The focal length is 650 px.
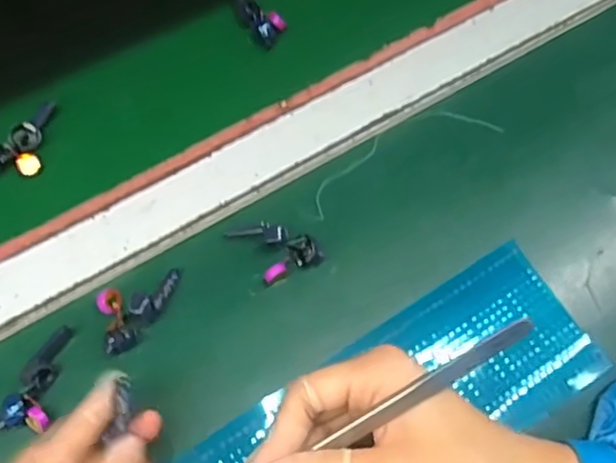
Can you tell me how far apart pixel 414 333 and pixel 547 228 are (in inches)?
3.93

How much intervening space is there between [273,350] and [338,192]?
0.323ft

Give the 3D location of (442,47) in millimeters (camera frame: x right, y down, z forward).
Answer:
(86, -117, 428)

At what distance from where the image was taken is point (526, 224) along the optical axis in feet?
1.216

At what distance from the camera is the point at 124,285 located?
13.49 inches

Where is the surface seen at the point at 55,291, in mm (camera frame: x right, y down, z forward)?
(-134, 32, 340)

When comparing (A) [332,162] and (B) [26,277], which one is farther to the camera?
(A) [332,162]

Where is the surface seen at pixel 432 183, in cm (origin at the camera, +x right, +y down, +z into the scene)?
(7.3, -2.7, 38.7)

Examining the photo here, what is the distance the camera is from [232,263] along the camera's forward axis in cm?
35.0

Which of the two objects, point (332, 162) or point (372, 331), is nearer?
point (372, 331)

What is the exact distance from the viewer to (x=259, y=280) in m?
0.348

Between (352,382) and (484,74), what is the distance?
240mm

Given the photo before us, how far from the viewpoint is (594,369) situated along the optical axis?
34.1 centimetres

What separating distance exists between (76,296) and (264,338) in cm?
10.3

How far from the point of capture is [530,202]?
0.379 m

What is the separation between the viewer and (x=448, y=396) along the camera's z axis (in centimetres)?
27.4

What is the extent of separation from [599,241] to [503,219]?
0.055 metres

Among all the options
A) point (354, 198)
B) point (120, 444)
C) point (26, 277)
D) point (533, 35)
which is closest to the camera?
point (120, 444)

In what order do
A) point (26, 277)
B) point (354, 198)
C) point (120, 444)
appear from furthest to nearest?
1. point (354, 198)
2. point (26, 277)
3. point (120, 444)

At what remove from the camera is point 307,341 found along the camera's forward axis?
343 mm

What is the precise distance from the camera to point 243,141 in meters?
0.386

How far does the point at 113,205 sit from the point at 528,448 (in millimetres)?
247

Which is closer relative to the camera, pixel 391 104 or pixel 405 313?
pixel 405 313
